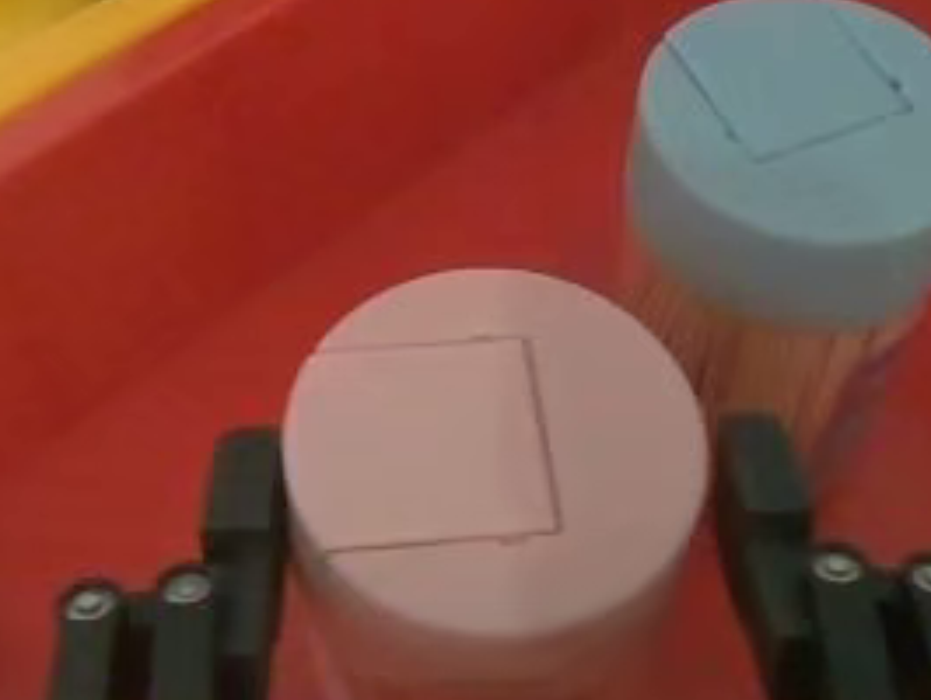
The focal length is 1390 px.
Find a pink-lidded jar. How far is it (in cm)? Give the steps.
Position in the image: (495, 442)
Edges: (296, 529), (705, 497)
Size in pixels = sqrt((705 - 296)^2 + (529 - 497)^2) = 410 px
True size: about 4.6 cm
Depth = focal length * true size / size in pixels = 1390 * 4.6 / 410 = 15.6 cm
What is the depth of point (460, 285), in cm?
17.1
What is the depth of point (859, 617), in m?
0.144
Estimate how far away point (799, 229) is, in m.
0.183
